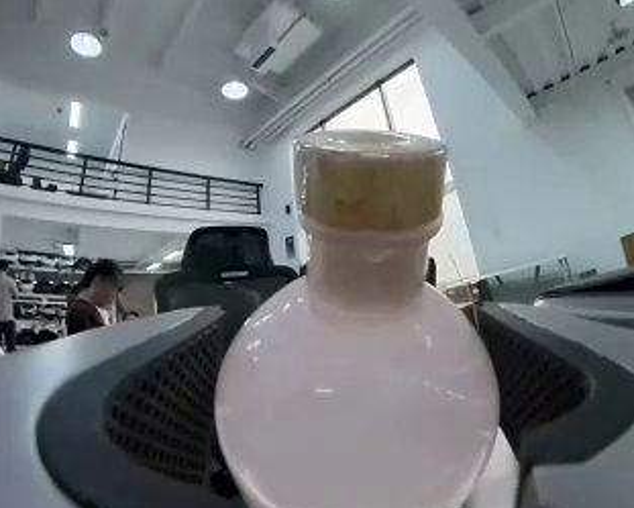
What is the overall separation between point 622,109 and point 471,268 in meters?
2.840

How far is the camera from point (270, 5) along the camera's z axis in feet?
13.105

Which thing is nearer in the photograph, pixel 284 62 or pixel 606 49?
pixel 606 49

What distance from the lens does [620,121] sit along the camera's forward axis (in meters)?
2.293

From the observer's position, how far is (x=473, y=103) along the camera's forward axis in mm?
3636

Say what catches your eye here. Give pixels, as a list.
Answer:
- bottle (357, 396)

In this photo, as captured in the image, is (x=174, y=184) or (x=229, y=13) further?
(x=174, y=184)

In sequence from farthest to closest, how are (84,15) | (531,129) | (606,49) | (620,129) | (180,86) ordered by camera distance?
1. (180,86)
2. (84,15)
3. (531,129)
4. (620,129)
5. (606,49)

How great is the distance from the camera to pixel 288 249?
692.1 centimetres

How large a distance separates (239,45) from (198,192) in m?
3.263

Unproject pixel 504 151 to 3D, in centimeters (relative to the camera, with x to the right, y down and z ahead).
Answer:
(245.4, -122.1, 341.9)

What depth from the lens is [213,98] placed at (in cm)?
687.0

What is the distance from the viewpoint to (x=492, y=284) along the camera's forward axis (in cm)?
354.1

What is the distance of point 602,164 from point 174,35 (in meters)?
7.612

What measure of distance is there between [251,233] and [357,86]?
554.5 cm

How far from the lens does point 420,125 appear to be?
4631 millimetres

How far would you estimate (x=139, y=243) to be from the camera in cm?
655.9

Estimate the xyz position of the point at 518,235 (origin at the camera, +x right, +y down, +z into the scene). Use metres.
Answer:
(2.492, -0.107, 3.414)
